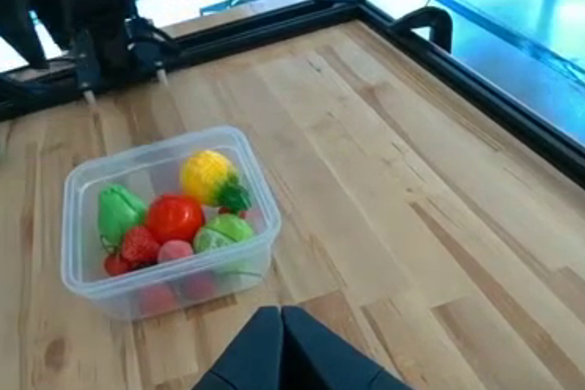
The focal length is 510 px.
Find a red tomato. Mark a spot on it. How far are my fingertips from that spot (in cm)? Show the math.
Where the fingertips would meet: pixel (282, 326), depth ≈ 10.9 cm
Red tomato: pixel (175, 217), depth ≈ 43.1 cm
Forward = object depth − fingertip depth = 43.1 − 10.9 = 32.2 cm
Right of the fingertips ≈ -5.9 cm
Down from the fingertips ≈ -3.7 cm
Straight-line distance = √(forward² + right² + down²) = √(32.2² + (-5.9)² + (-3.7)²) = 32.9 cm
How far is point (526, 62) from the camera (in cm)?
228.5
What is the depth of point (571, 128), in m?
1.90
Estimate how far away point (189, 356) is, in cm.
38.3
